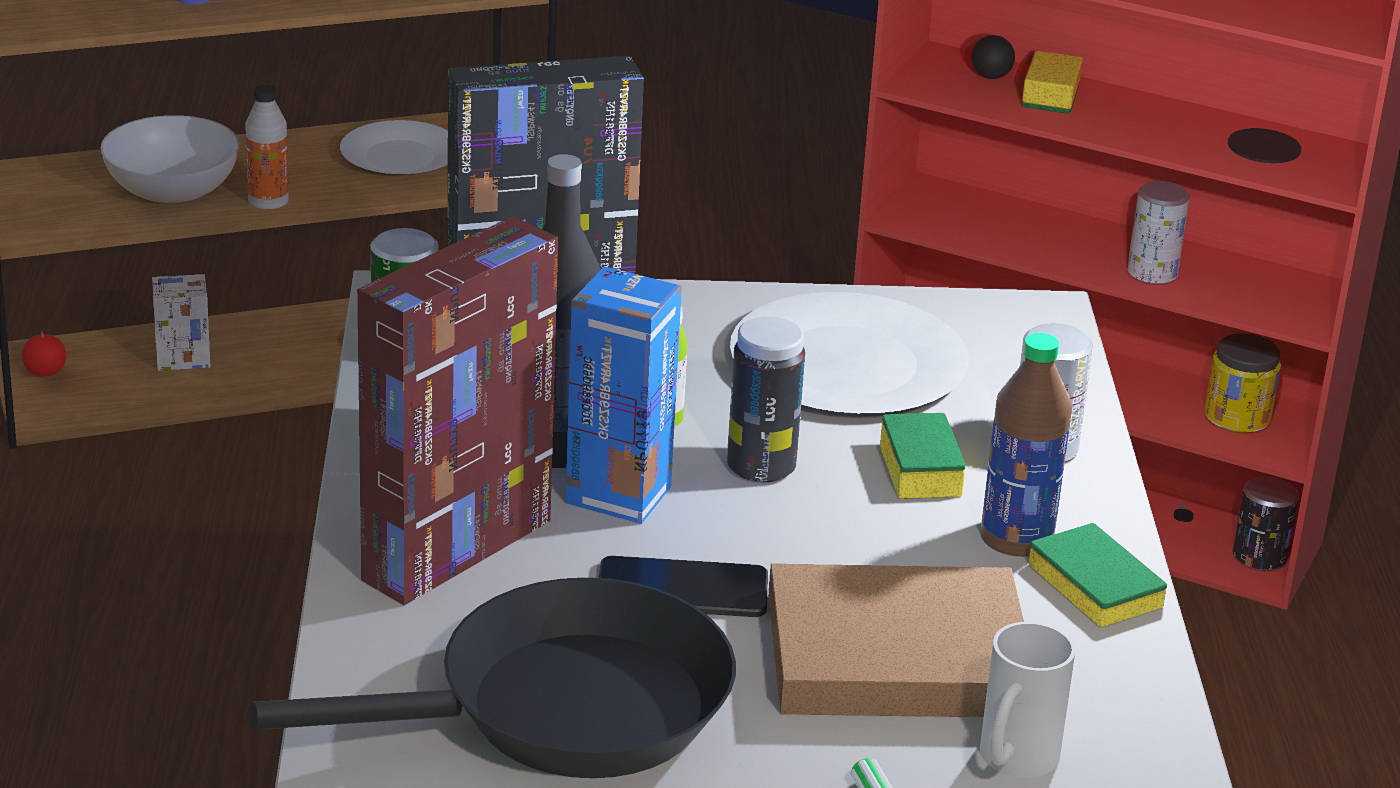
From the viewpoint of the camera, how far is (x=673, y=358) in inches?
101.99

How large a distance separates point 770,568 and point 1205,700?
39.0 centimetres

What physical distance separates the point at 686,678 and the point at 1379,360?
226.8cm

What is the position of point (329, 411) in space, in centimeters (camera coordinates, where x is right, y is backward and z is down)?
(-53.2, -413.1, 2.5)

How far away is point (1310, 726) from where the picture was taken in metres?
3.61

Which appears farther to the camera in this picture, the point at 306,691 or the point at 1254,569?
the point at 1254,569

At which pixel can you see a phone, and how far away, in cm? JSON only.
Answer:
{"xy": [697, 582], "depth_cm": 253.2}

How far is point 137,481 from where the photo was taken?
3.95 meters

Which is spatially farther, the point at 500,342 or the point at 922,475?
the point at 922,475

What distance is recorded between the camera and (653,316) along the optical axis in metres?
2.51

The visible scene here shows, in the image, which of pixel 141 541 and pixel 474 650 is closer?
pixel 474 650

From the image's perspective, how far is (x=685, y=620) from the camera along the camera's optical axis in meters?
2.44

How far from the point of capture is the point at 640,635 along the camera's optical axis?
8.063ft

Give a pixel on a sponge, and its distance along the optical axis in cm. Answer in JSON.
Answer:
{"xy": [922, 455], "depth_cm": 267.7}

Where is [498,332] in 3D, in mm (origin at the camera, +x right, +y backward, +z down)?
(-172, -2450, -52)

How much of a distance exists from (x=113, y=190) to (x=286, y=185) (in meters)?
0.24

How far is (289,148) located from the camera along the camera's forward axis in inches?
163.44

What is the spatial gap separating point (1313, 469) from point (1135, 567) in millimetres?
1225

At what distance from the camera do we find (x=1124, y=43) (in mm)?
3755
